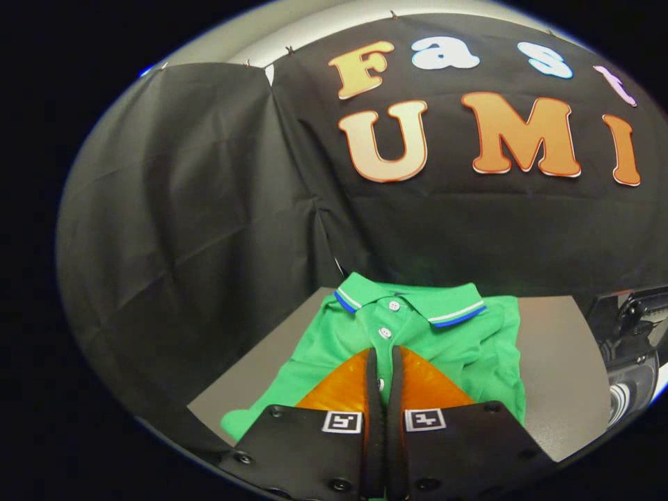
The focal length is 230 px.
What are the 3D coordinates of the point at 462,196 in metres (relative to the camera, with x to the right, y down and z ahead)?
(0.412, -0.212, 0.646)

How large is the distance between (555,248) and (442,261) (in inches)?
17.70

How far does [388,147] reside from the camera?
28.36 inches

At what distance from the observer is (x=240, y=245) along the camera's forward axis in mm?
786

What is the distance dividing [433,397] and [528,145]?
2.559ft

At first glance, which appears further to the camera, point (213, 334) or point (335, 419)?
point (213, 334)

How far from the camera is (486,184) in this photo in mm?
575

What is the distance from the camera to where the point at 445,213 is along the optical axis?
0.708 m

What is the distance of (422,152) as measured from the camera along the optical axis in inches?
25.85

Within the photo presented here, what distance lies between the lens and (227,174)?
73.4cm

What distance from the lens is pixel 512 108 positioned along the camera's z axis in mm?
400

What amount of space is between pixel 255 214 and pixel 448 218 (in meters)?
0.703

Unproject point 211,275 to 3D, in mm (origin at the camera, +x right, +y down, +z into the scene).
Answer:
(-423, 87, 692)

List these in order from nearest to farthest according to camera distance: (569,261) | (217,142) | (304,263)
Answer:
(569,261), (217,142), (304,263)

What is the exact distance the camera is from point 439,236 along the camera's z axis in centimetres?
76.4

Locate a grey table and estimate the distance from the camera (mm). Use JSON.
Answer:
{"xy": [552, 362], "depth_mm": 115}

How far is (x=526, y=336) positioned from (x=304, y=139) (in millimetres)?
1050

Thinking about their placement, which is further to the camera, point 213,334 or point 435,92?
point 213,334
